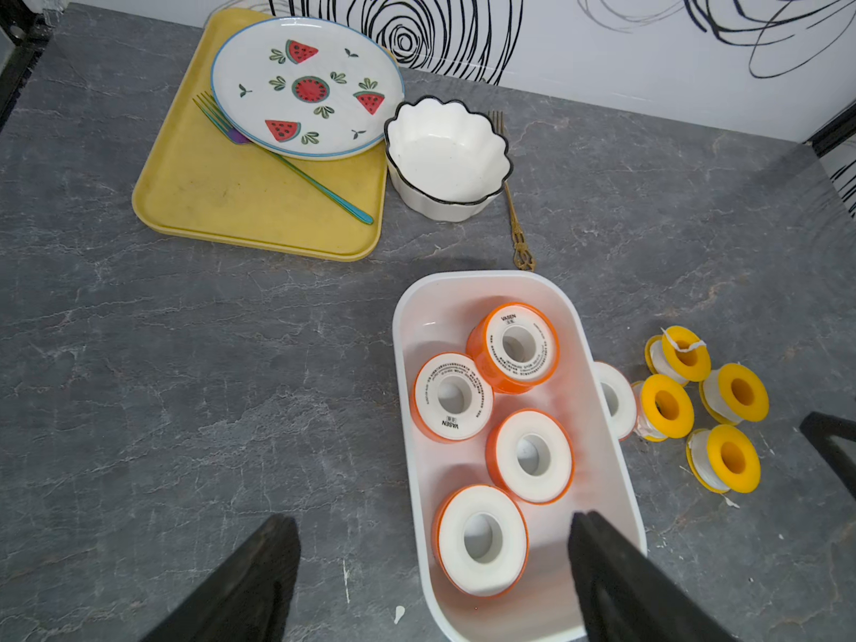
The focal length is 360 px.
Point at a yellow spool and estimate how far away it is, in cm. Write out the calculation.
Location: (730, 471)
Edge pixels: (690, 469), (756, 453)
Size in pixels = √((756 − 690)² + (469 − 453)²) = 68 px
True size ≈ 6.4 cm
Depth = focal length × true size ÷ size in pixels = 360 × 6.4 ÷ 68 = 33.9 cm
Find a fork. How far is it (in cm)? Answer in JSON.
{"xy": [206, 99], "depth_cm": 38.4}
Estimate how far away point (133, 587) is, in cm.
23.8
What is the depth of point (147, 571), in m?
0.243
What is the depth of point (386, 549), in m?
0.276
